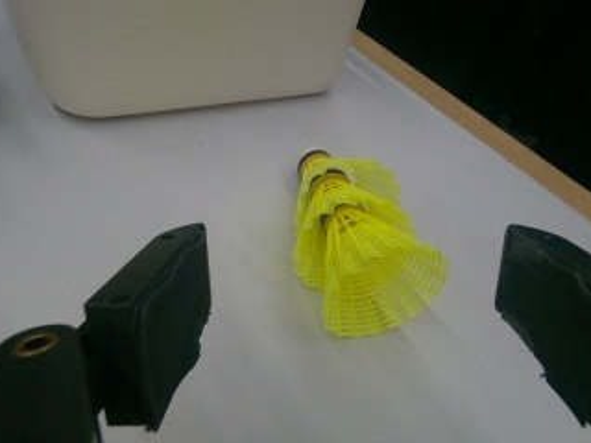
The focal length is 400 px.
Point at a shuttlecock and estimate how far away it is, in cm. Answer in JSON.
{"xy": [377, 272], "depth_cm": 21.9}
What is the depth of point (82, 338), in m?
0.063
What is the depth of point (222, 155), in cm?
28.3
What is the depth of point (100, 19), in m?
0.225
